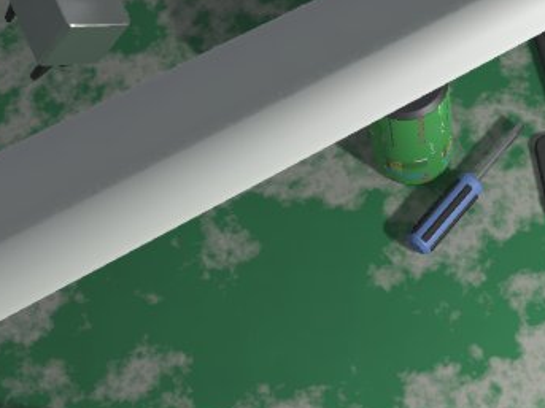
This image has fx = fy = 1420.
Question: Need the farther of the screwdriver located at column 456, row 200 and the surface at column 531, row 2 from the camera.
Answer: Farther: the screwdriver located at column 456, row 200

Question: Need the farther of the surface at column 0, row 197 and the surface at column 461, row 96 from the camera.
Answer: Farther: the surface at column 461, row 96

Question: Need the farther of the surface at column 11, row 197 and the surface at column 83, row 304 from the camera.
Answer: Farther: the surface at column 83, row 304

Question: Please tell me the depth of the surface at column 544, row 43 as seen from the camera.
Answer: Roughly 118.0 cm.

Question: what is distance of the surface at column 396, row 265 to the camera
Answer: It's 113.2 cm away.

